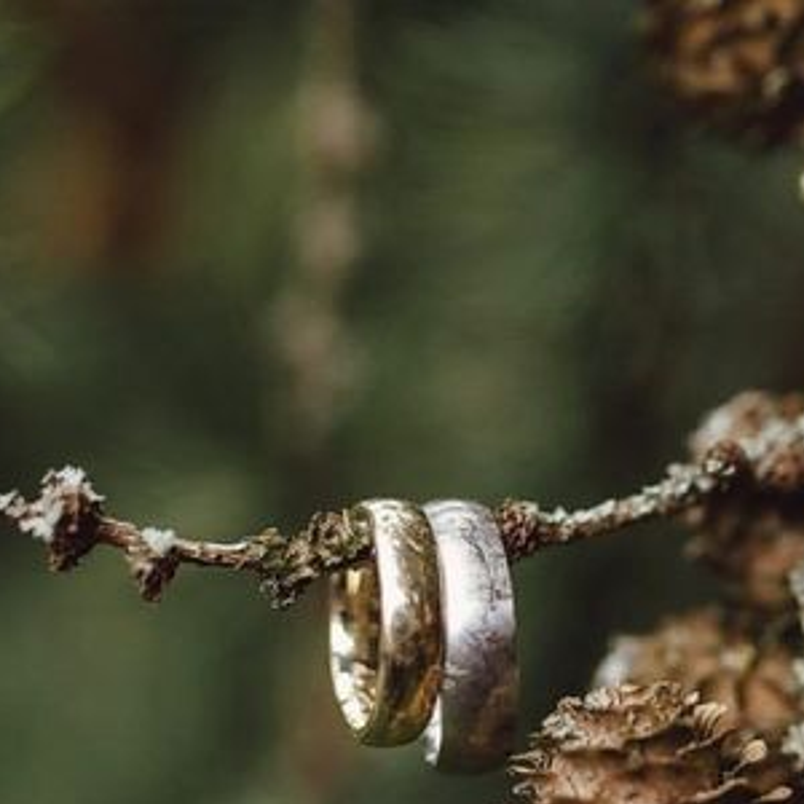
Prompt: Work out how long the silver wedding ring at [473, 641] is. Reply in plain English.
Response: The overall length of the silver wedding ring at [473, 641] works out to 2.1 cm.

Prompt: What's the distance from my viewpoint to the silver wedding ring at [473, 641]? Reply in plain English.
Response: The silver wedding ring at [473, 641] is at a depth of 19.5 cm.

